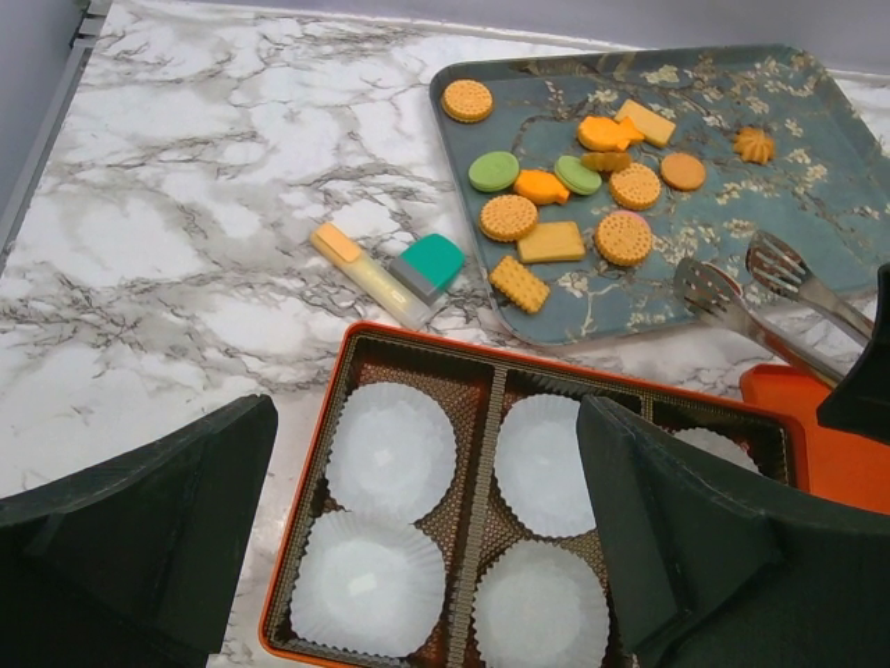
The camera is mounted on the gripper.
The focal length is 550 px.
Vertical direction of the paper cup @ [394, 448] from the round orange cookie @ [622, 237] in the frame: down
from the camera's view, the paper cup is, relative to the round orange cookie, on the left.
